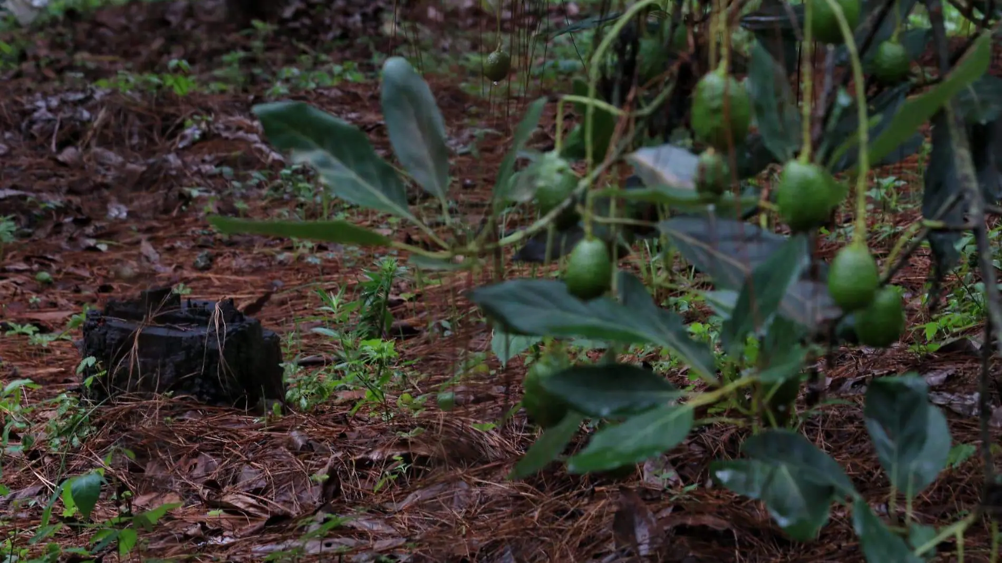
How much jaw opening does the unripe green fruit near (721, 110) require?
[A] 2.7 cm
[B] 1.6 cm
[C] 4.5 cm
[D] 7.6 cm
C

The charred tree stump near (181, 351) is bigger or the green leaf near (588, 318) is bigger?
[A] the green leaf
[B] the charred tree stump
B

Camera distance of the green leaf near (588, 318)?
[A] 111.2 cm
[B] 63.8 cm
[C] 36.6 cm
A

